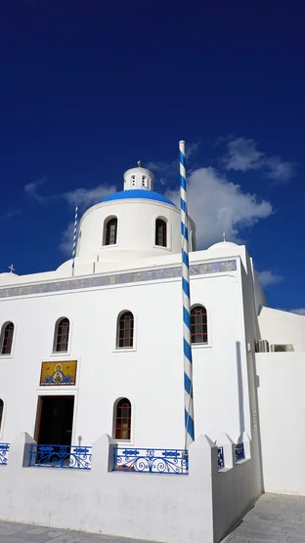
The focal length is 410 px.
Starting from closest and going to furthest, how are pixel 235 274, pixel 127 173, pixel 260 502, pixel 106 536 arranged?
pixel 106 536 < pixel 260 502 < pixel 235 274 < pixel 127 173

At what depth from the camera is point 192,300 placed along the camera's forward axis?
11.3 metres

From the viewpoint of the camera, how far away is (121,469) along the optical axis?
7.18 metres

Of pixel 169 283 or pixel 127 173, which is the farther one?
pixel 127 173

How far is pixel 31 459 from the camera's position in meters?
7.57

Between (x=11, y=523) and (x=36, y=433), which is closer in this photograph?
(x=11, y=523)

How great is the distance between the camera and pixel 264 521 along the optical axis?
725 centimetres

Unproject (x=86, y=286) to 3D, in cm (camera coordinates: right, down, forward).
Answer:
(-207, 48, 1269)

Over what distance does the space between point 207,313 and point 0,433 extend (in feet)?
23.5

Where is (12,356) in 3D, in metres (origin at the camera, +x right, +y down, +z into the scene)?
(-4.46, 2.72, 12.81)

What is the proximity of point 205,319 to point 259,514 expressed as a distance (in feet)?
15.7

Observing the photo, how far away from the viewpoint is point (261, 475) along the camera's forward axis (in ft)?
32.8

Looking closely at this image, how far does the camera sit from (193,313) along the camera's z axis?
11.4 metres

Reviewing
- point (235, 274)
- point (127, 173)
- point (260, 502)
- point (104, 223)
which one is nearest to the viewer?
point (260, 502)

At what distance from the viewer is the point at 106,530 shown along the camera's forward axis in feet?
21.1

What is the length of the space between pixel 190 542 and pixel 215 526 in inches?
17.1

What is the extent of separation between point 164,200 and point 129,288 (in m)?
6.35

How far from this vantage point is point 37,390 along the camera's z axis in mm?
12069

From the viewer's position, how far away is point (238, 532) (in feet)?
21.5

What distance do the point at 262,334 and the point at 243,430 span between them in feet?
15.6

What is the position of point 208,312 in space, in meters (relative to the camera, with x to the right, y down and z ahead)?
(1.53, 1.11, 11.03)

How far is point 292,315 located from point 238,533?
849 centimetres
